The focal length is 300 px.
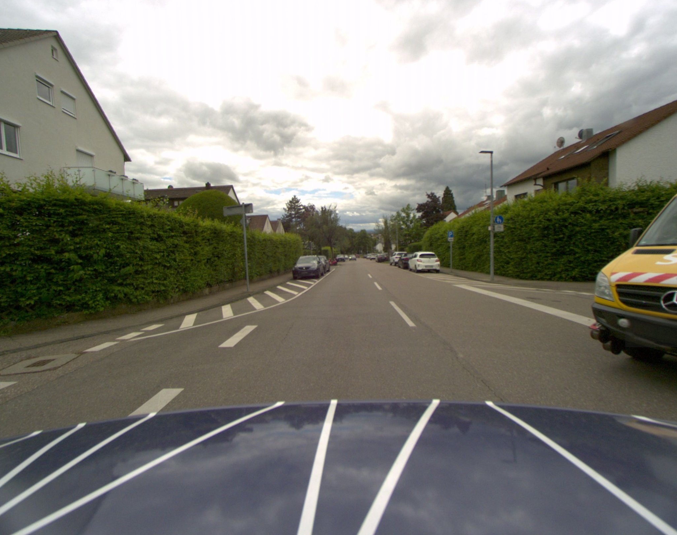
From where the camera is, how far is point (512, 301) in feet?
30.9

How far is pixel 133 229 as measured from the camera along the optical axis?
25.7 feet

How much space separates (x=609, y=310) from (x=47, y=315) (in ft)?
32.7

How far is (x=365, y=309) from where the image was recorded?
349 inches

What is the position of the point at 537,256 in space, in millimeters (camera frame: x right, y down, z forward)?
(8879, -521, 13552)

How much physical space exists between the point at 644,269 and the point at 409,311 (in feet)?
16.5

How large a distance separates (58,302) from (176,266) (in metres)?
3.40

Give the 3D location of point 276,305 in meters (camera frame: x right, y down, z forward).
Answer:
(-2.05, 1.23, 10.02)

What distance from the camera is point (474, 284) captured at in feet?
50.2

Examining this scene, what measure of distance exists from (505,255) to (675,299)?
13.9 meters

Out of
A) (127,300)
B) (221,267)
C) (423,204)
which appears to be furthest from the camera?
(423,204)

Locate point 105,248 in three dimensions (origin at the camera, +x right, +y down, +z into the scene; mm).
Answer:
(-5521, -463, 7094)

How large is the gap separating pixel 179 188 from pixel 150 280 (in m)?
39.7

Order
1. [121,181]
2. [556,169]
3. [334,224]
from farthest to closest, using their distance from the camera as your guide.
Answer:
[334,224] > [556,169] > [121,181]

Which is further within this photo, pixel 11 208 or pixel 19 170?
pixel 19 170

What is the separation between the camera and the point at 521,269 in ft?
47.8

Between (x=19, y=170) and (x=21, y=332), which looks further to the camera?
(x=19, y=170)

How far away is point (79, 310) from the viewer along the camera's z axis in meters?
6.93

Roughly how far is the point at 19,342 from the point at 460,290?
13.1 metres

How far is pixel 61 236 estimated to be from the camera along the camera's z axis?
6382mm

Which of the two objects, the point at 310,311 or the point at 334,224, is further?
the point at 334,224

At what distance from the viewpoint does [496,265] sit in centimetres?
1670

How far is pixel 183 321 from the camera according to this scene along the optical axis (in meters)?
7.96
